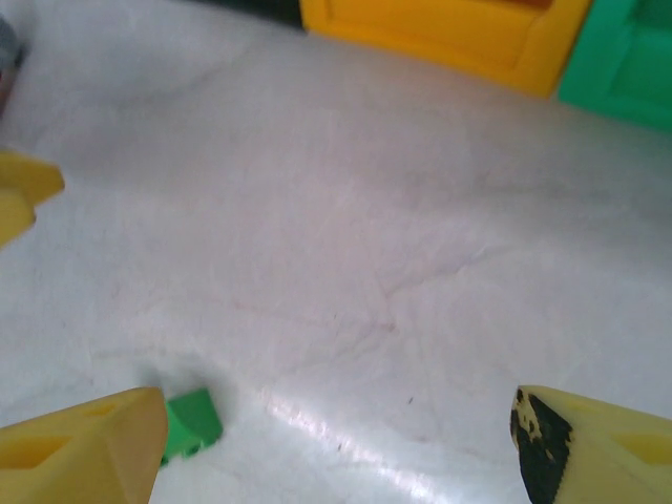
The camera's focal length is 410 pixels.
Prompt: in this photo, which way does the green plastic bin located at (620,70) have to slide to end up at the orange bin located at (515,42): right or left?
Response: Left

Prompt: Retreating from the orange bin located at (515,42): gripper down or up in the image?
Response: Down

